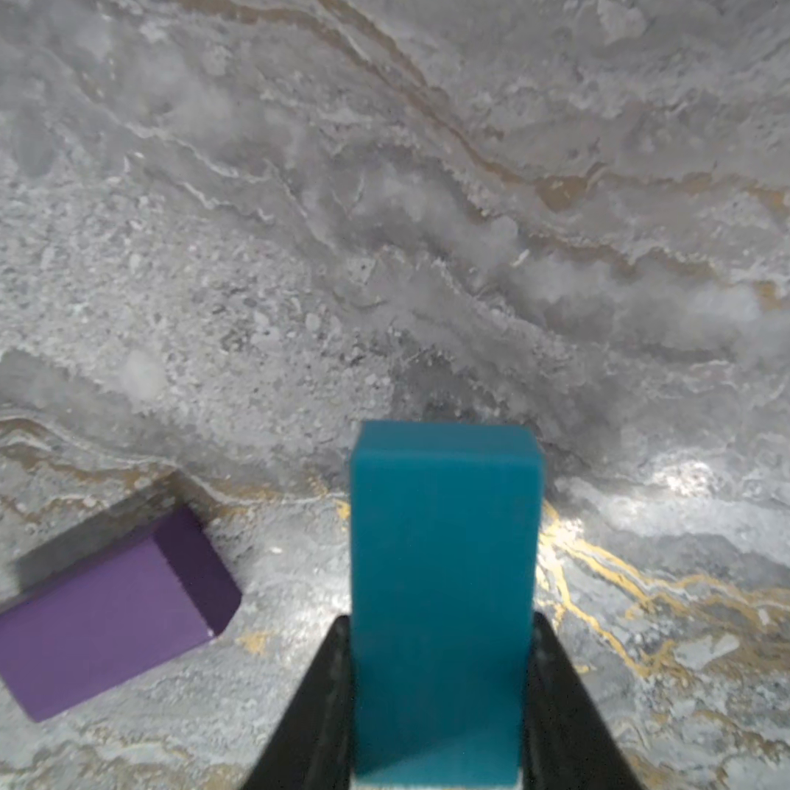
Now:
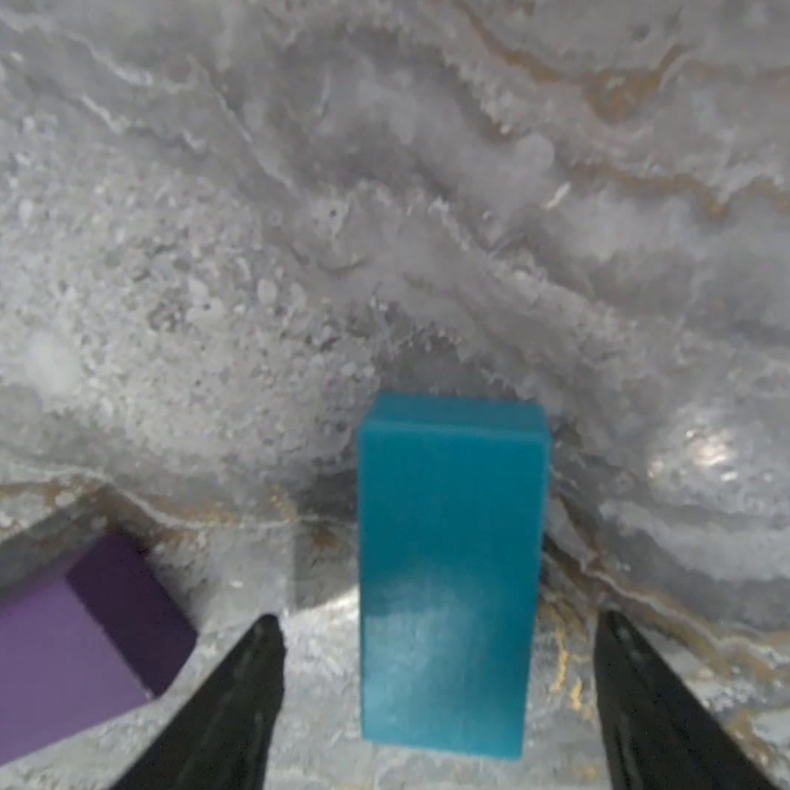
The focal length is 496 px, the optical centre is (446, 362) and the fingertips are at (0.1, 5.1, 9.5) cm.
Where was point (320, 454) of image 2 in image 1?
[347, 444]
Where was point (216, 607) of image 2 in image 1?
[259, 570]
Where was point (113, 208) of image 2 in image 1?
[201, 261]
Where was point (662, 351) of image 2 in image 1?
[595, 366]
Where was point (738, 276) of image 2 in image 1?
[644, 314]
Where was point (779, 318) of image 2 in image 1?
[673, 343]
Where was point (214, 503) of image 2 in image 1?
[262, 484]
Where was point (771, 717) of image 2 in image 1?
[687, 646]
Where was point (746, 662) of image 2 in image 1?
[666, 601]
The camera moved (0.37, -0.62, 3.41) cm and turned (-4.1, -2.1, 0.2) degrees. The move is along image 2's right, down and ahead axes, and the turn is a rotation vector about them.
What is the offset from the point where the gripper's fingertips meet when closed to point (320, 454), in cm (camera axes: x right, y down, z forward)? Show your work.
In image 1: (347, 444)
Lens distortion: small
Without the rotation = (347, 444) rotated by (4.1, 2.1, -0.2) degrees = (367, 408)
Disparity in x = 367 − 320 = 47 px
Pixels from centre = 367 − 446 = -79 px
Depth = (focal length × move right − pixels from centre × move ahead) / disparity = (496 × 0.37 − (-79) × 3.41) / 47 = (183.52 − (-269.39)) / 47 = 452.91 / 47 = 9.6 cm
Right of the camera = (x − centre x) × depth / focal length = (320 − 446) × 9.6 / 496 = -2.4 cm
Down from the camera = (y − centre y) × depth / focal length = (454 − 362) × 9.6 / 496 = 1.8 cm
Offset = (right, down, depth) − fingertips = (-2.4, 1.8, 9.6) − (0.1, 5.1, 9.5) = (-2.5, -3.3, 0.1) cm
Between the fingers? no
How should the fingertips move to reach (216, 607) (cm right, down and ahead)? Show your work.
In image 1: (259, 570)
Lens distortion: small
Without the rotation = (259, 570) rotated by (4.1, 2.1, -0.2) degrees = (285, 528)
Disparity in y = 528 − 607 = -79 px
Pixels from centre = 528 − 362 = 166 px
Depth = (focal length × move down − pixels from centre × move ahead) / disparity = (496 × (-0.62) − 166 × 3.41) / (-79) = (-307.52 − 566.06) / (-79) = -873.58 / (-79) = 11.1 cm
Right of the camera ≈ -5.1 cm
Down from the camera ≈ 5.1 cm
Offset = (right, down, depth) − fingertips = (-5.1, 5.1, 11.1) − (0.1, 5.1, 9.5) = (-5.2, 0.0, 1.6) cm
Between the fingers? no
